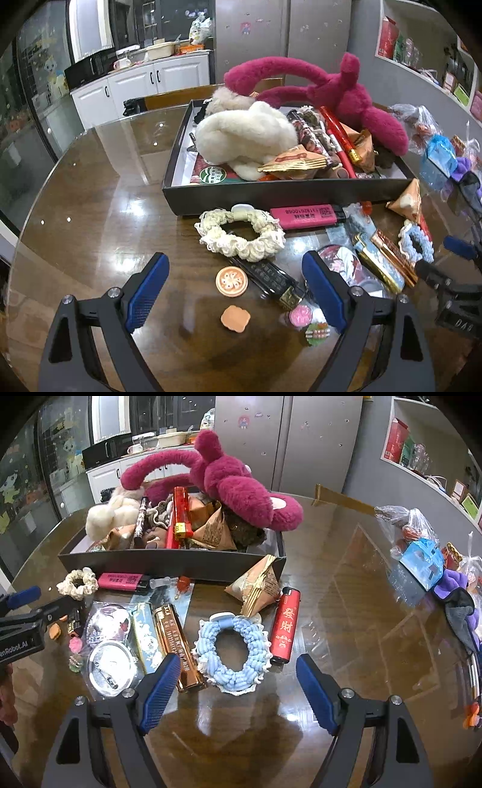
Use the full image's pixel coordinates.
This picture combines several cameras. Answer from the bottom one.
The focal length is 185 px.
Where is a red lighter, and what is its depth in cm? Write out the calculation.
Location: (285, 627)
Opposite edges: (273, 624), (296, 628)
Apparent size = √((296 - 273)² + (628 - 624)²) = 23 px
Real size ≈ 2.1 cm
Depth = focal length × real size / apparent size = 185 × 2.1 / 23 = 16.9 cm
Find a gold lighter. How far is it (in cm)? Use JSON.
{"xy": [178, 646], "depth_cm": 14.1}
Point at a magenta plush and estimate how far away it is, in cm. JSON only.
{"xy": [238, 489], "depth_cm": 16.5}
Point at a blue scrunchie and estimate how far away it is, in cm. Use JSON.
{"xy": [233, 651], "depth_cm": 15.8}
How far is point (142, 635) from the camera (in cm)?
14.4
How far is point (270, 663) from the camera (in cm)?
15.3
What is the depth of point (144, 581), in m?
0.18
